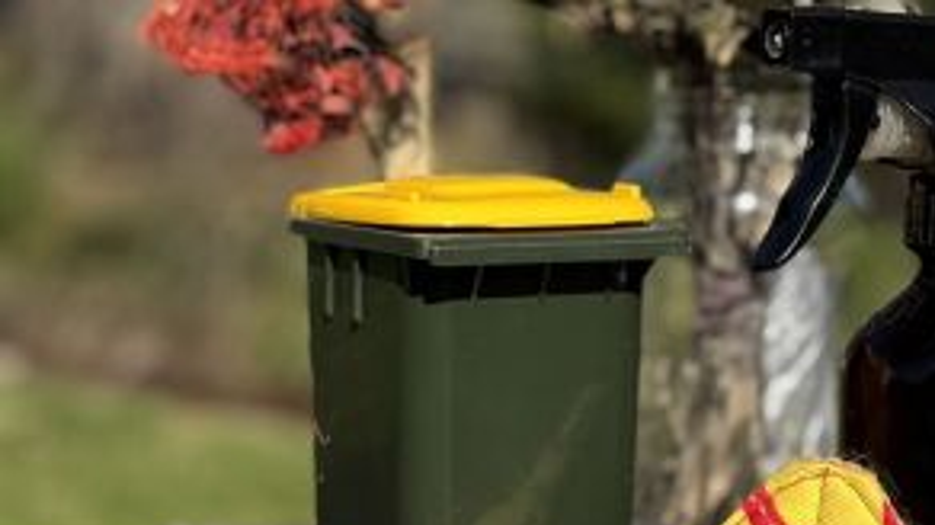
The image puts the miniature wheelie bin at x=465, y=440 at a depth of 92 cm.
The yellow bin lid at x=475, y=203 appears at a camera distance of 91 cm.
